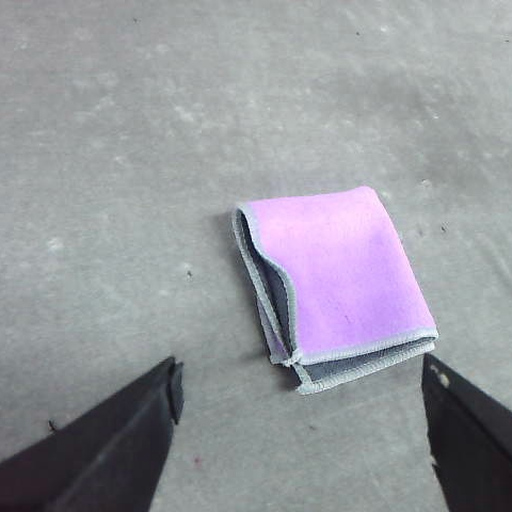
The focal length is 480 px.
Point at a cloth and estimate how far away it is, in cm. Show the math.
Position in the image: (345, 314)
Endpoints: (311, 197), (362, 374)
Size in the image = √((362 - 311)² + (374 - 197)²) = 184 px
True size ≈ 12.5 cm
Depth = focal length × true size / size in the image = 480 × 12.5 / 184 = 32.6 cm
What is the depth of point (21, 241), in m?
0.29
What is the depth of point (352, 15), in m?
0.53
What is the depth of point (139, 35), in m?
0.41
